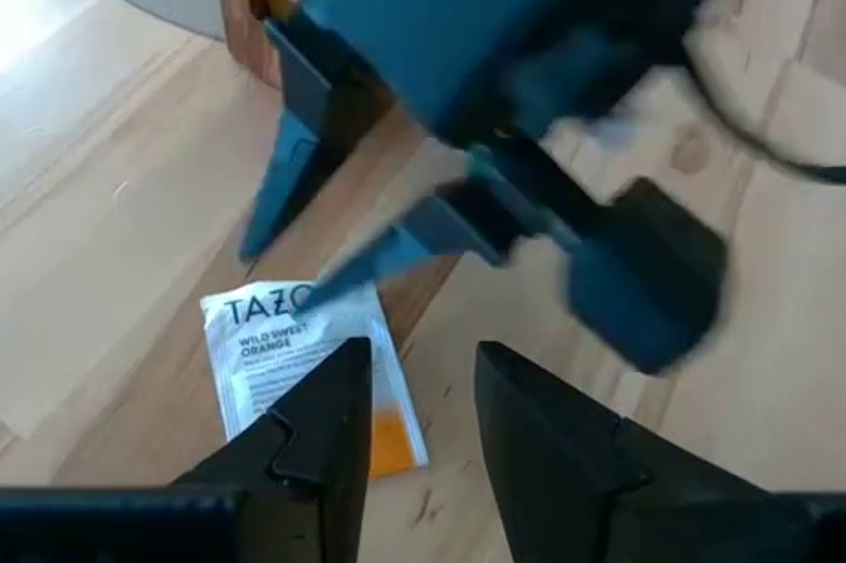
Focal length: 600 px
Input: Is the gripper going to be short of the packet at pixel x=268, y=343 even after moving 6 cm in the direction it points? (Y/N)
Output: Y
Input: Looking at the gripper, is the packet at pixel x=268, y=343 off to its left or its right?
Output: left
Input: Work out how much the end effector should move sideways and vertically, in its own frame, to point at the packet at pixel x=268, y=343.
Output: left: 5.2 cm; down: 4.7 cm
